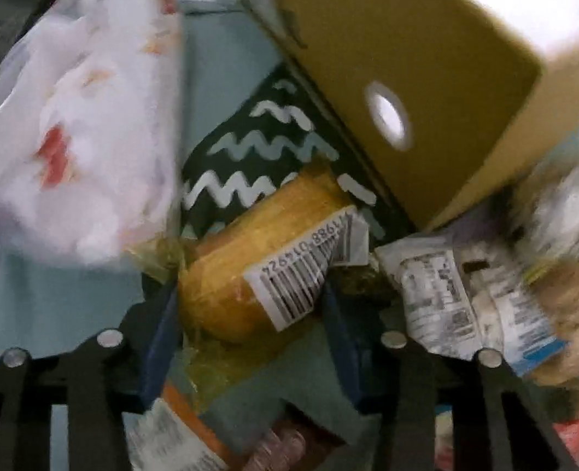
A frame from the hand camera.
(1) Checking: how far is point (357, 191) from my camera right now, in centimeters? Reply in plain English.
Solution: The distance from the camera to point (357, 191) is 16.9cm.
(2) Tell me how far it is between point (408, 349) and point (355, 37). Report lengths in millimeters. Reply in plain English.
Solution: Between point (408, 349) and point (355, 37), the distance is 108mm.
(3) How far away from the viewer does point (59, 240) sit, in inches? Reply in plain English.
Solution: Looking through the camera, point (59, 240) is about 5.2in away.
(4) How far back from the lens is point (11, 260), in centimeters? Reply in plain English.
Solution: Point (11, 260) lies at roughly 15.9cm from the camera.
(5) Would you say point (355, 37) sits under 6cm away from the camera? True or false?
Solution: false
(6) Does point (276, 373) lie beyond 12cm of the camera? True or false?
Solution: true
